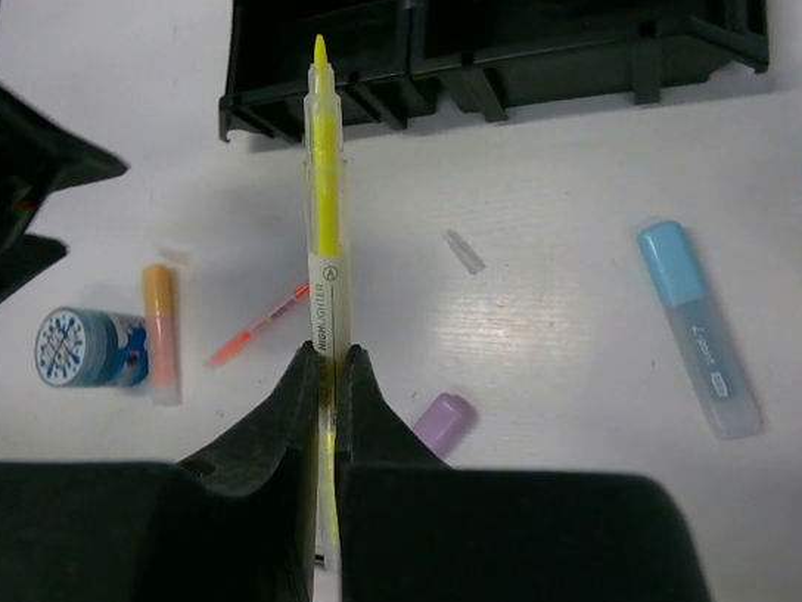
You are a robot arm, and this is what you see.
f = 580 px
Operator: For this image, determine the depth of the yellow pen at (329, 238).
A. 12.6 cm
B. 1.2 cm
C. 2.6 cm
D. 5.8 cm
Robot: A.
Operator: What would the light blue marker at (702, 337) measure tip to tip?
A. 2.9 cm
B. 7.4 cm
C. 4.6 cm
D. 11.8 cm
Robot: D.
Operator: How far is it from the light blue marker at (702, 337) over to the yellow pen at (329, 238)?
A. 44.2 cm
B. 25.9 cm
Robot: B.
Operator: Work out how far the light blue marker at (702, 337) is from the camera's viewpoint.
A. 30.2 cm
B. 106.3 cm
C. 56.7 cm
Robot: A.
